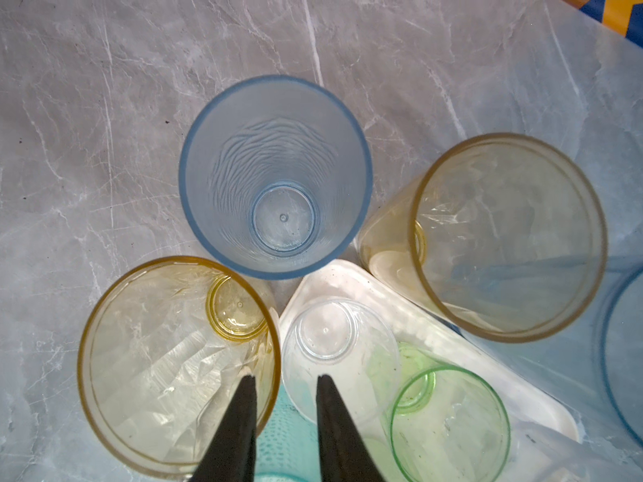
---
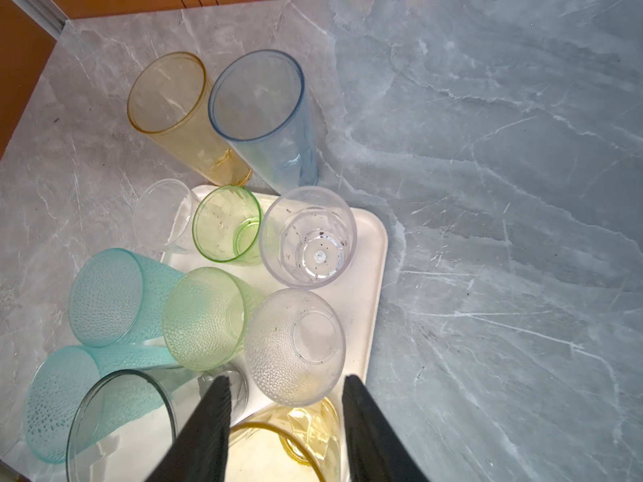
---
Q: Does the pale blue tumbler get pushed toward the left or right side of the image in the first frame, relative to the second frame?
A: Right.
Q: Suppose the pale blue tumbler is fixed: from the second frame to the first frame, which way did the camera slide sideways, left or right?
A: Left.
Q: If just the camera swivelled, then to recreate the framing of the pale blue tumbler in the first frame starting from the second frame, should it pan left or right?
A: Left.
